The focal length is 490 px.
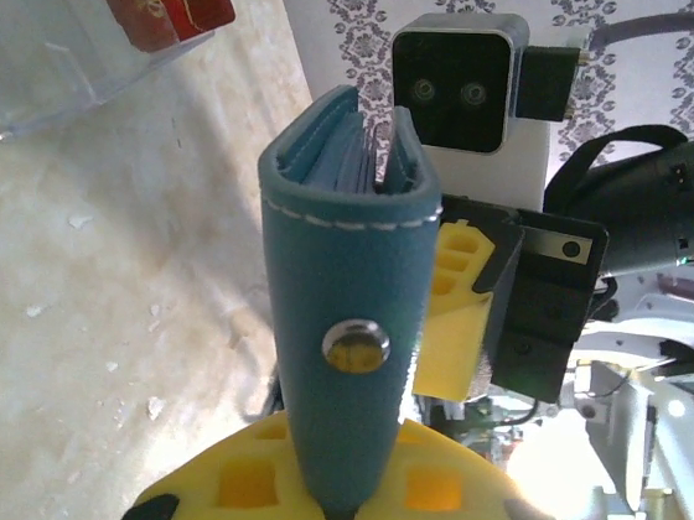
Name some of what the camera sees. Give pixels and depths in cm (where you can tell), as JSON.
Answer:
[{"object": "clear stand", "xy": [32, 63]}, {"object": "snap stud", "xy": [356, 344], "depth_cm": 5.0}]

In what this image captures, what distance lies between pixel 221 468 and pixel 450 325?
78mm

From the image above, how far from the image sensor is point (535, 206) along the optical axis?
0.624 feet

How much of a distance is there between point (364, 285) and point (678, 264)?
24.1 cm

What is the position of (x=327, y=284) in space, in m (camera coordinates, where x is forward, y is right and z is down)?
(0.048, -0.002, 0.002)

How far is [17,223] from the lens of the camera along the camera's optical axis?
0.698 feet

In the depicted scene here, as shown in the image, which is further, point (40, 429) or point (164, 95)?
point (164, 95)

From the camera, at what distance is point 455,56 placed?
0.525ft

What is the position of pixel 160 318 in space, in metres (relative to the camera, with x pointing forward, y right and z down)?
(0.298, -0.115, 0.036)

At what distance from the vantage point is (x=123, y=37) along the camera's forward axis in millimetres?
271

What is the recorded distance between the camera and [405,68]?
0.168 meters

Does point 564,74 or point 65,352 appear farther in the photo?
point 65,352

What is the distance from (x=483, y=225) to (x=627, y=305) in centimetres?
22.5

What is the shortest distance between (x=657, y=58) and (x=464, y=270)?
0.602 meters

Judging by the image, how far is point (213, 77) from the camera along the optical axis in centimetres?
39.8

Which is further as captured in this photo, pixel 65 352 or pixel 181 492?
pixel 65 352

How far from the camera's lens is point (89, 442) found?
23.5 centimetres

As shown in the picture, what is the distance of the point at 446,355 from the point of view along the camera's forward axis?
0.135 meters
